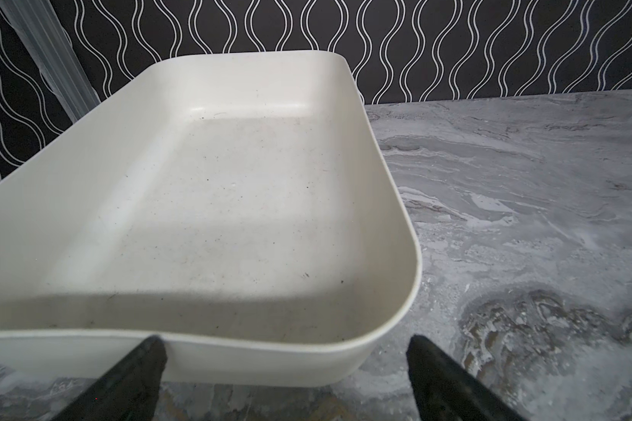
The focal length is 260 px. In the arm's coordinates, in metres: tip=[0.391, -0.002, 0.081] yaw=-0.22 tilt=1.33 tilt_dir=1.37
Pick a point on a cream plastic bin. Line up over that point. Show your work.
Cream plastic bin: at (207, 220)
Spot straight below the gripper: (294, 412)
Offset right in the picture ≈ -0.077 m
Offset up in the picture ≈ 0.139 m
Picture right, in the arm's axes = (cos(yaw), sin(yaw)) = (cos(-0.22), sin(-0.22)) = (0.976, -0.218)
Picture up, in the arm's axes = (-sin(yaw), cos(yaw)) = (0.218, 0.976)
Move = offset right * picture right + offset up * picture up = -0.077 * (0.976, -0.218) + 0.139 * (0.218, 0.976) = (-0.045, 0.152) m
Goal = tip + move = (0.391, -0.002) + (-0.045, 0.152) = (0.346, 0.150) m
Length of the move = sqrt((-0.045)^2 + 0.152^2) = 0.159 m
Lined up before the move (within 0.02 m)? 0.159 >= 0.02, so no
